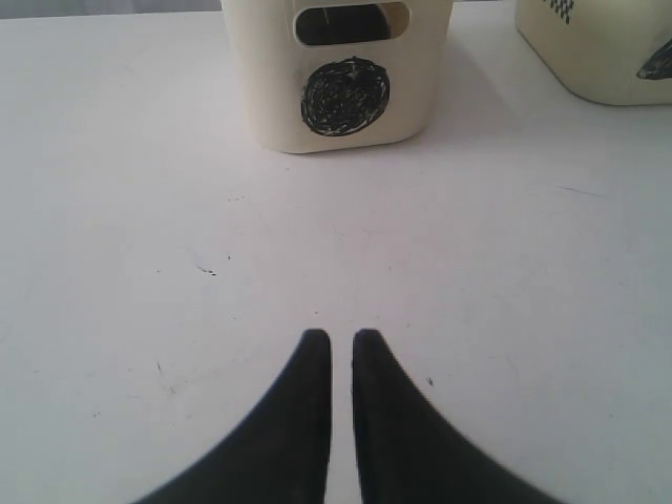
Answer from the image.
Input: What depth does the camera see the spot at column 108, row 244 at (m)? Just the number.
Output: 0.338
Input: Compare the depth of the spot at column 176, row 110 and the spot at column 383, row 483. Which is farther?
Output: spot at column 176, row 110
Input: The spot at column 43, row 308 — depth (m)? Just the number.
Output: 0.296
